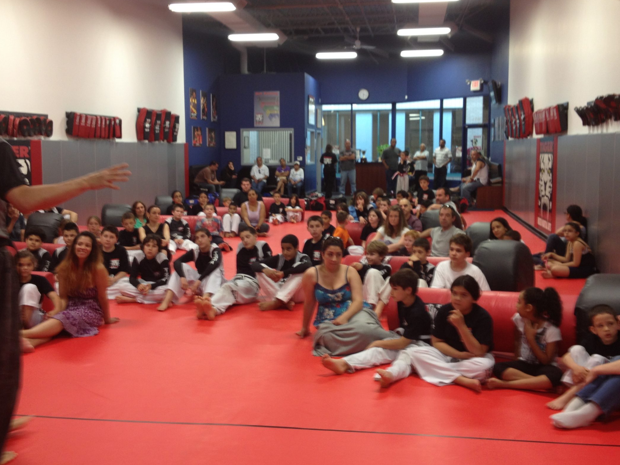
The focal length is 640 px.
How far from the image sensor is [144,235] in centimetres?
958

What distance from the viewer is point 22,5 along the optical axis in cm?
1091

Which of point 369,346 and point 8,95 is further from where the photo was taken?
point 8,95

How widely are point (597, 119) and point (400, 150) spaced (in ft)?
41.3

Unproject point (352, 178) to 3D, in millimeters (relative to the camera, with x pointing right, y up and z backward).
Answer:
(1453, 1836, -21503)

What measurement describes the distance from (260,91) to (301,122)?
181cm

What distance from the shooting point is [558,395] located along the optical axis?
4645 millimetres

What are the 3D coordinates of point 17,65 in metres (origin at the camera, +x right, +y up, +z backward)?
(-5.04, 2.87, -10.81)

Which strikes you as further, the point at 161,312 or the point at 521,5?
the point at 521,5

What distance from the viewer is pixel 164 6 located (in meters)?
17.1

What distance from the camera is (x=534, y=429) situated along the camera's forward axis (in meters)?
4.06

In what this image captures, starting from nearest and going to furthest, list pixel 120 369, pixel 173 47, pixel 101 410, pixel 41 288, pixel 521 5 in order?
pixel 101 410 < pixel 120 369 < pixel 41 288 < pixel 521 5 < pixel 173 47

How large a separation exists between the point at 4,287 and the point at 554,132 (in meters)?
10.3

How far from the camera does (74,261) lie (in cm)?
612

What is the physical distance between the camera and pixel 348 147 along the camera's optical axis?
2074 centimetres

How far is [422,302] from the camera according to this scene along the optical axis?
17.3ft

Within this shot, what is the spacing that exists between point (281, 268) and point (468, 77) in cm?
1701

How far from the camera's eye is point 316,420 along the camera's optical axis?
4203 mm

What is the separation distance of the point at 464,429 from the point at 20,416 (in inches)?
114

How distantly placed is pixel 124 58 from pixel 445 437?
522 inches

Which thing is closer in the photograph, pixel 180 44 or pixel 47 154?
pixel 47 154

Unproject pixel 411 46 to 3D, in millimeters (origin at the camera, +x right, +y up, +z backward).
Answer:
(3779, 6920, -23521)

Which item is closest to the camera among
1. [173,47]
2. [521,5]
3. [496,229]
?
[496,229]
